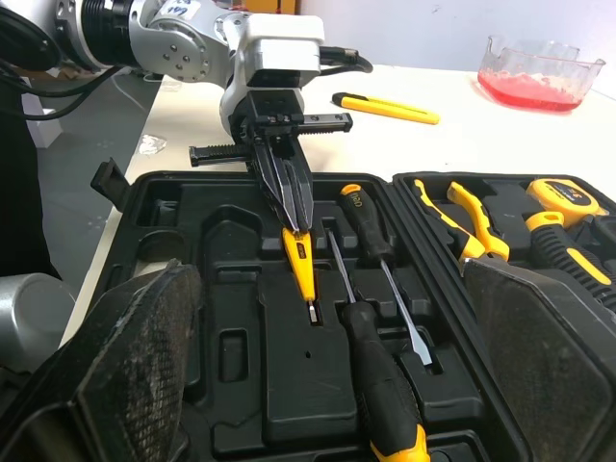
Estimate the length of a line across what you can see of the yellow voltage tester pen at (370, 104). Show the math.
True size: about 14.8 cm
Opposite edges: (332, 97), (439, 118)
Size in pixels = sqrt((439 - 332)^2 + (118 - 97)^2) = 109 px
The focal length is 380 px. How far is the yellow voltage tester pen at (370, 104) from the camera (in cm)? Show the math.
Distance from the camera = focal length * true size / size in pixels = 380 * 14.8 / 109 = 51.6 cm
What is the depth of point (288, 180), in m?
0.259
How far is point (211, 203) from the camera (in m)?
0.276
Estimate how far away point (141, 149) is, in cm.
36.7
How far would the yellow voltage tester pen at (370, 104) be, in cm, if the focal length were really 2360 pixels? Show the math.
Distance from the camera = focal length * true size / size in pixels = 2360 * 14.8 / 109 = 320.4 cm
